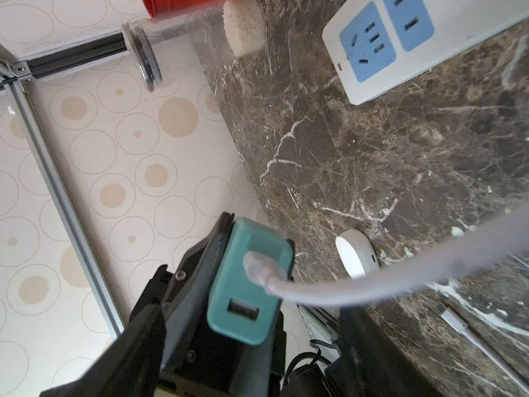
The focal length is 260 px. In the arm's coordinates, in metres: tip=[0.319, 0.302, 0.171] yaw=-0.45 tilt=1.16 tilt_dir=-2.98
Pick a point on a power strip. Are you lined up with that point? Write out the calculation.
Power strip: pixel (454, 23)
Spot straight below the gripper: (527, 142)
Error right in the image ≈ -0.051 m
Error up in the image ≈ 0.040 m
Image right, in the arm's axes = (cos(yaw), sin(yaw)) = (cos(-0.45), sin(-0.45)) = (0.900, -0.435)
Image up, in the arm's axes = (-sin(yaw), cos(yaw)) = (0.435, 0.900)
Move = error right · image right + error up · image up = -0.051 · (0.900, -0.435) + 0.040 · (0.435, 0.900) = (-0.028, 0.058) m
Goal = tip + move = (0.319, 0.302) + (-0.028, 0.058) = (0.291, 0.360) m
Length of the move = √((-0.028)² + 0.058²) = 0.064 m
Lined up (within 0.02 m)? 0.064 ≥ 0.02, so no
